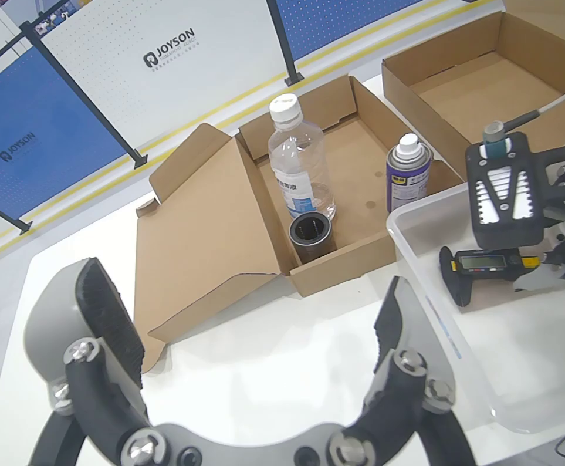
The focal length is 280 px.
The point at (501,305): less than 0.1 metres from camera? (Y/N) N.
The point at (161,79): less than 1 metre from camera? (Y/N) N.
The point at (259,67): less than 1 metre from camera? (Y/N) N.
